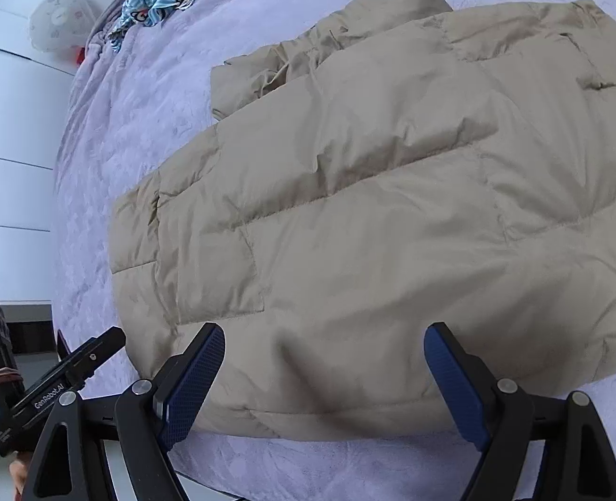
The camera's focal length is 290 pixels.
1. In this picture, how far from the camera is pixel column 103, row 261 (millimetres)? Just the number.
420
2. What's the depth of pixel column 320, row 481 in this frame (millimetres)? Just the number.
190
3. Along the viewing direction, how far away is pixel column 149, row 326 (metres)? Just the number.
0.238
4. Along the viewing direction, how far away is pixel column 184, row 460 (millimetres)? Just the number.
260
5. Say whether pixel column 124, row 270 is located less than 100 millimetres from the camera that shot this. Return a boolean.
False
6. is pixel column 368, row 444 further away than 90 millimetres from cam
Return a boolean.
True
